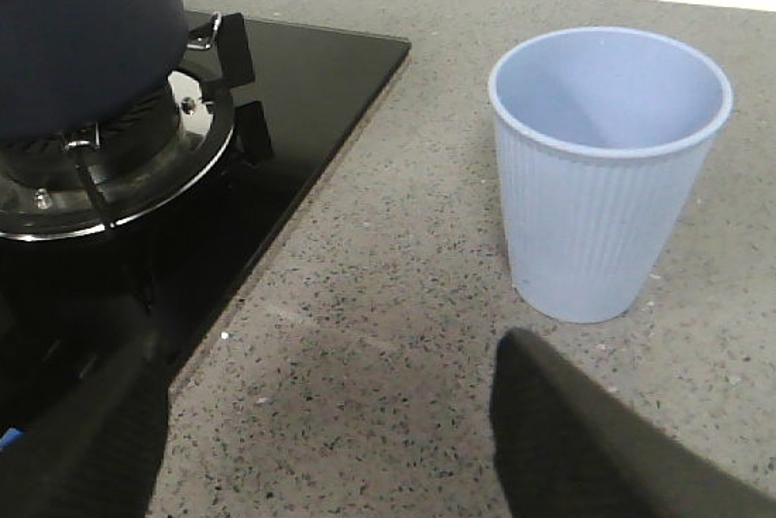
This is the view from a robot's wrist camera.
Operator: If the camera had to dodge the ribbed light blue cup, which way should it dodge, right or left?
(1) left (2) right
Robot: (1) left
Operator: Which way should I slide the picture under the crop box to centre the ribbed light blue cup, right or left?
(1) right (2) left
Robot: (2) left
